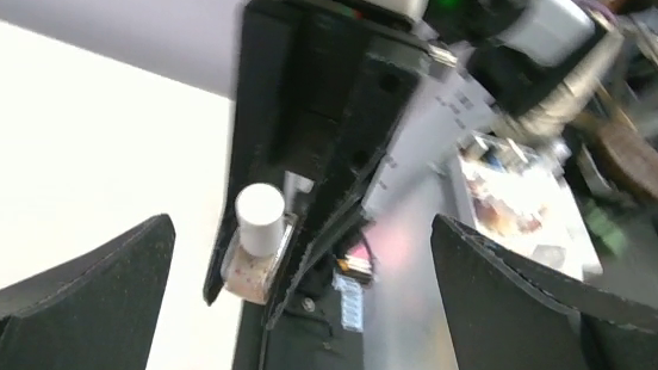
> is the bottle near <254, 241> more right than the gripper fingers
No
